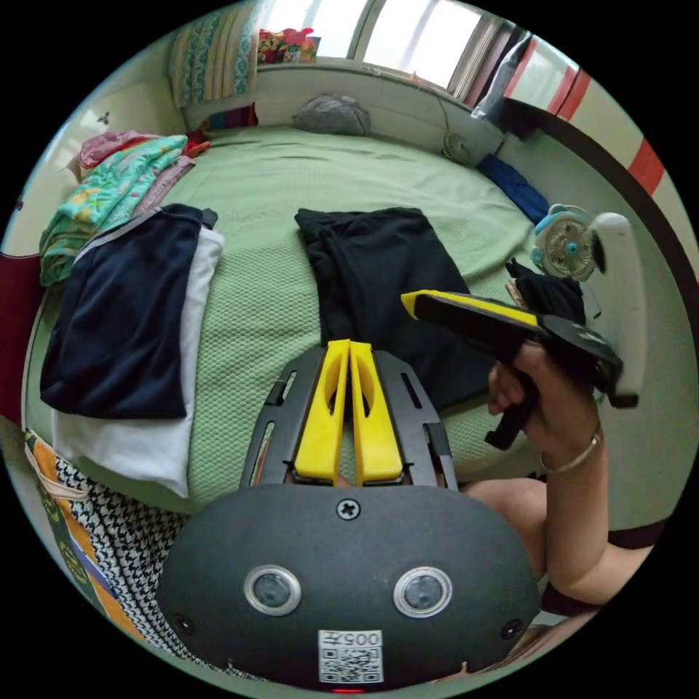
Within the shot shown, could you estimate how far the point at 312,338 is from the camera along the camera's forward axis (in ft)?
0.886

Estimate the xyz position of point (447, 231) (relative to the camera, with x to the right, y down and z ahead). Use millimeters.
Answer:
(244, -314, 437)

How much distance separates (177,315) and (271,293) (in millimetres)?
134

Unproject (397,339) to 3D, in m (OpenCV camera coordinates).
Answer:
(0.065, -0.021, 0.290)

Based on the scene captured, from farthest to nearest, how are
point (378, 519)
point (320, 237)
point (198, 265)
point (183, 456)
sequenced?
point (320, 237), point (198, 265), point (183, 456), point (378, 519)

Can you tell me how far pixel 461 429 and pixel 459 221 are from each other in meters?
0.549

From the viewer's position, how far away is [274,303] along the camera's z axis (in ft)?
0.894

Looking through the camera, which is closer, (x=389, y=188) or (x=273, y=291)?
(x=273, y=291)

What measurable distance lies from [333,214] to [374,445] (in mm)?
422

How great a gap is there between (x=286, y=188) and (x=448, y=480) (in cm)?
58.9

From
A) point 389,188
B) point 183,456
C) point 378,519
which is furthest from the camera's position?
point 389,188

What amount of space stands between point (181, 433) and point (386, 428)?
26.2 centimetres

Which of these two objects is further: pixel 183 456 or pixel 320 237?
pixel 320 237

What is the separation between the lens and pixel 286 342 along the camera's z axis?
0.872ft

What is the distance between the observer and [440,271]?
0.336 m

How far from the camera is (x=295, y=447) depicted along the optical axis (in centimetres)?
6.8

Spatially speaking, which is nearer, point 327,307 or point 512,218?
point 327,307

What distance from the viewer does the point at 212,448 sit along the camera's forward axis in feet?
0.677

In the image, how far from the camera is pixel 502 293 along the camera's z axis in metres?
0.387

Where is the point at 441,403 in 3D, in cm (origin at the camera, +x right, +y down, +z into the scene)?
(12.5, 6.9, 26.6)

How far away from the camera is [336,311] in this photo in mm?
283

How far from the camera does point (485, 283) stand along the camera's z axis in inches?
15.26

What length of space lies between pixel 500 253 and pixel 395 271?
0.366 m
